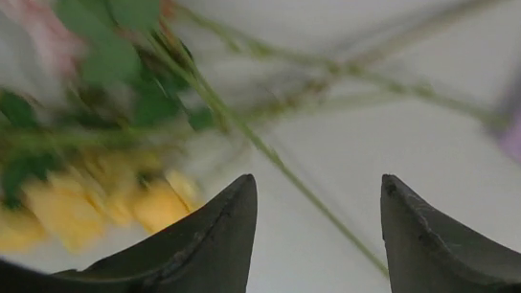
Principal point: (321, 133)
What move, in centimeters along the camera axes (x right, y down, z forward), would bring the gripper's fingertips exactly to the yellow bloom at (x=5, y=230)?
-23.8, 5.5, 15.8

